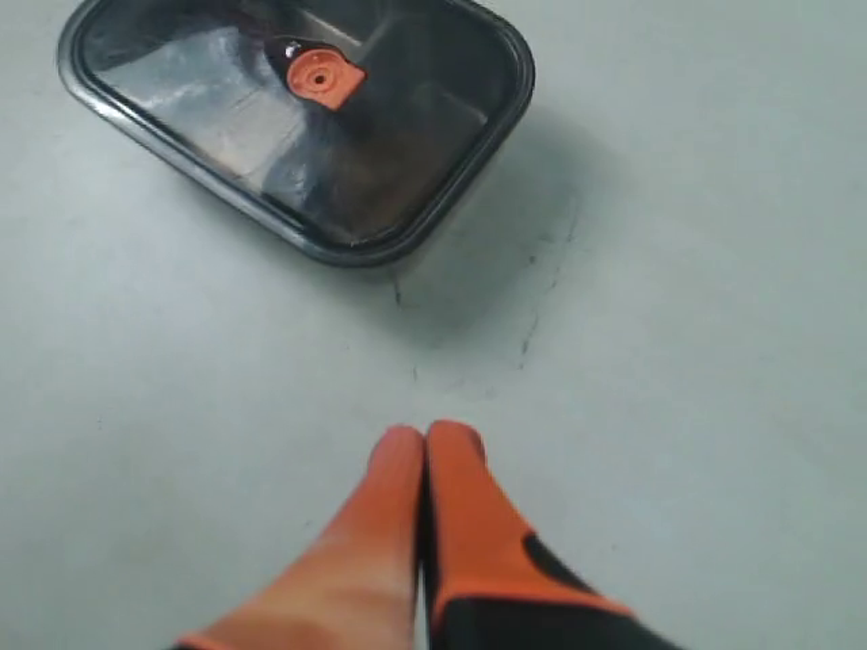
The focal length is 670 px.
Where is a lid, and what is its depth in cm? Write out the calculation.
Pixel: (339, 118)
Opposite edges: (126, 132), (507, 132)
Apparent size = 507 - 126 = 381 px
Actual size ~ 17.5 cm
Depth = focal length * actual size / apparent size = 670 * 17.5 / 381 = 30.8 cm
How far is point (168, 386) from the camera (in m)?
0.347
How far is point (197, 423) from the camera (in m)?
0.340
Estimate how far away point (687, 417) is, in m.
0.323
